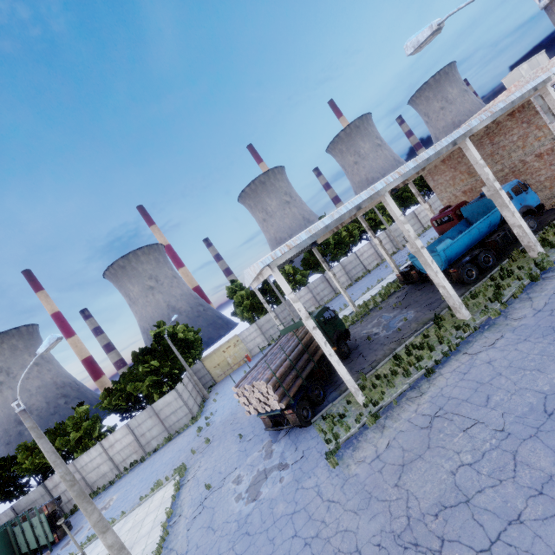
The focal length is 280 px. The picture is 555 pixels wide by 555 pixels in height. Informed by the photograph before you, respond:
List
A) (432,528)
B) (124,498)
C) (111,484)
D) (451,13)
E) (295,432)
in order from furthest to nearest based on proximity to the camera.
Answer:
1. (111,484)
2. (124,498)
3. (295,432)
4. (432,528)
5. (451,13)

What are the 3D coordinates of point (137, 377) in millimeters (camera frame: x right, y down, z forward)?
(-15819, 11313, 31344)

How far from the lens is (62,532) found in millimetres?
21031

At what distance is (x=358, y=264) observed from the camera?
4188cm

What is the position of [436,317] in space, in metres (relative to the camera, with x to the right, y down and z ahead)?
(9.17, 2.32, 15.99)

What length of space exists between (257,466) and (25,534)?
22.4 m

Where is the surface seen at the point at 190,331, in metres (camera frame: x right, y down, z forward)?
(-16.27, 10.12, 51.81)

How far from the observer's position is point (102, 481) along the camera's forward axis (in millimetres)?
26500

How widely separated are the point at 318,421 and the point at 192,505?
7932 millimetres

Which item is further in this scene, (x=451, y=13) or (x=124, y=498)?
(x=124, y=498)

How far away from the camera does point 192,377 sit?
106ft

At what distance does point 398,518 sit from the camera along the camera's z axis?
24.9 ft

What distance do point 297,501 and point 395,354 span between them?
27.2ft

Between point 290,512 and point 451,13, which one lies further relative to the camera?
point 290,512

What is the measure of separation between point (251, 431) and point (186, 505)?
16.2 feet

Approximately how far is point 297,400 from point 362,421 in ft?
11.8

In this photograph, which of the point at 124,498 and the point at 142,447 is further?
the point at 142,447

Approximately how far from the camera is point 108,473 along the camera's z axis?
87.4 feet

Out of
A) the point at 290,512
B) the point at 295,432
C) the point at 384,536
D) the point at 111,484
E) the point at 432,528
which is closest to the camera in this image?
the point at 432,528

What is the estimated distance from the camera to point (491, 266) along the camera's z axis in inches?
695

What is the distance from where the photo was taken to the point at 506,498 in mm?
6527

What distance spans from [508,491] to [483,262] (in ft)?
48.1

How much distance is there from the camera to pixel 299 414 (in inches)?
555
